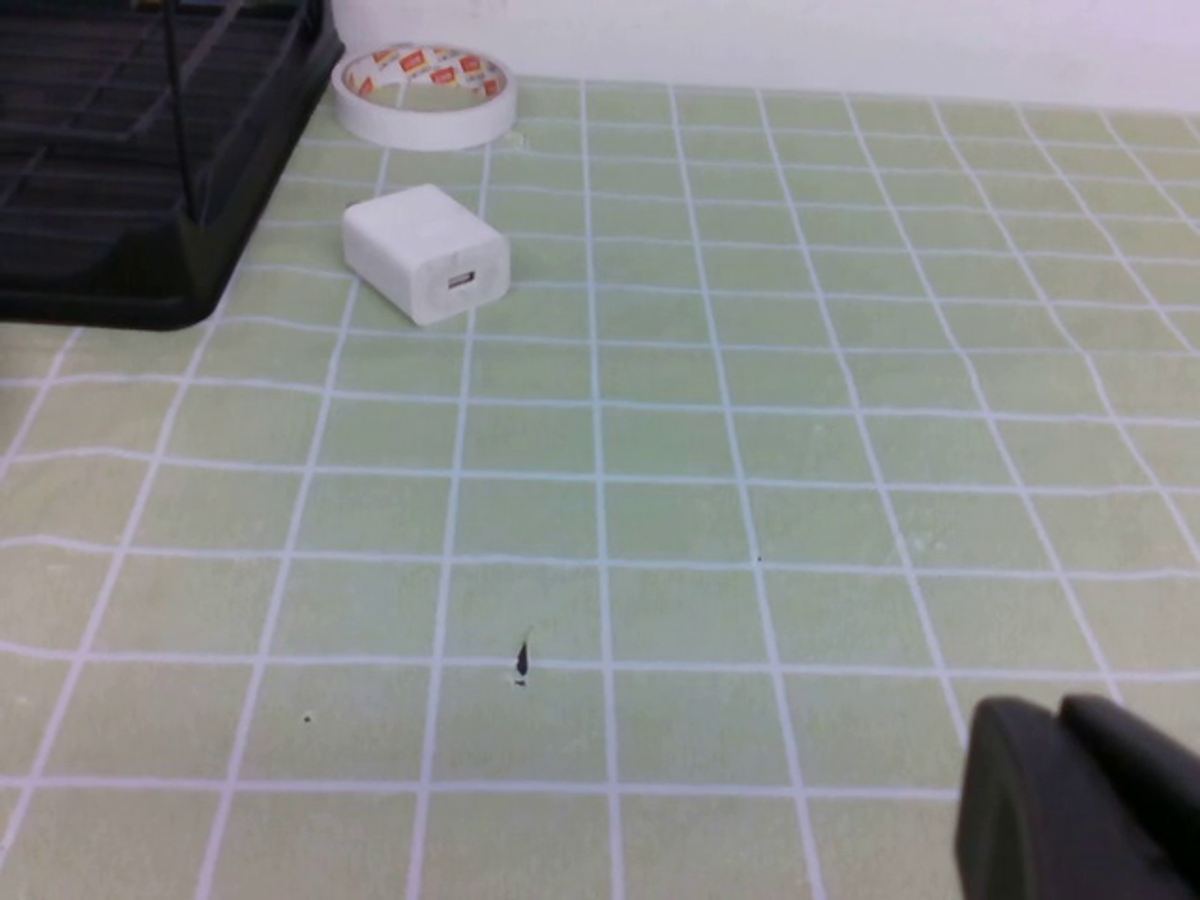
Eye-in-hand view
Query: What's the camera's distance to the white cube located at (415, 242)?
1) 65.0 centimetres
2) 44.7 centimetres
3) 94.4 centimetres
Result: 2
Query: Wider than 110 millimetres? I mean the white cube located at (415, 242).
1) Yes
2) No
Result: 2
